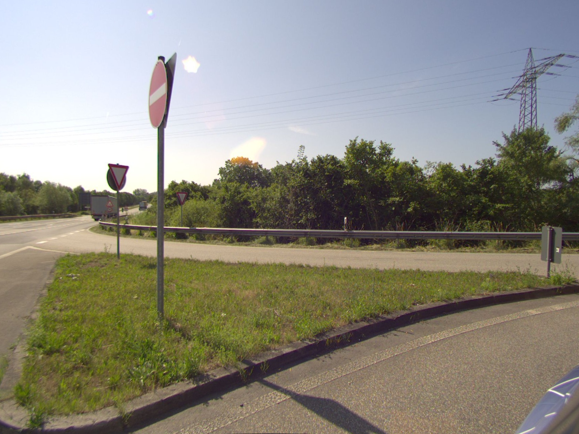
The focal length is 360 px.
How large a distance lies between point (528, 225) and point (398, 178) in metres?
12.4

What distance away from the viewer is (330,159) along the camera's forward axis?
74.3ft

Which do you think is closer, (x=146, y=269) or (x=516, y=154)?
(x=146, y=269)

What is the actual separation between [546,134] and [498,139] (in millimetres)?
2955

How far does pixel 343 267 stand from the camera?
9.84 meters

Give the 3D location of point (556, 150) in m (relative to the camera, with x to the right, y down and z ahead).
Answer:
(18.11, -4.37, 25.32)

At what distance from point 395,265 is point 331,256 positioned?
104 inches

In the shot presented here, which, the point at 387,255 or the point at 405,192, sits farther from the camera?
the point at 405,192

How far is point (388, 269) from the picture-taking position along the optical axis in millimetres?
9915

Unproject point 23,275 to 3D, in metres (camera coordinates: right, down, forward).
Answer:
(-6.20, 1.32, 8.10)

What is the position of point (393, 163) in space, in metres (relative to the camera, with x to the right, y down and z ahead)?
(6.99, -3.49, 24.56)

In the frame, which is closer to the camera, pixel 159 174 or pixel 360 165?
pixel 159 174

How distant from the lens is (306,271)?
8489 mm

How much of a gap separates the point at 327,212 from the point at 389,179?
4364mm

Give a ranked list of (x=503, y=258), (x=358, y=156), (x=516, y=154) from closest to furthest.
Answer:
(x=503, y=258)
(x=358, y=156)
(x=516, y=154)

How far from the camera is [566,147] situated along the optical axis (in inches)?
1227

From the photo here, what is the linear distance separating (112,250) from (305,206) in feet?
41.5

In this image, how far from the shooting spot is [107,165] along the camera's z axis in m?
9.75

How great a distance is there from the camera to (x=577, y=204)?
26018 mm

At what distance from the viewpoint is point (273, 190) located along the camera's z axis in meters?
29.1

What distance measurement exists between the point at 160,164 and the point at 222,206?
934 inches

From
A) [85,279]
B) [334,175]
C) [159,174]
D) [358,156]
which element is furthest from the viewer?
[334,175]

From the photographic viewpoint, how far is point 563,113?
119 feet
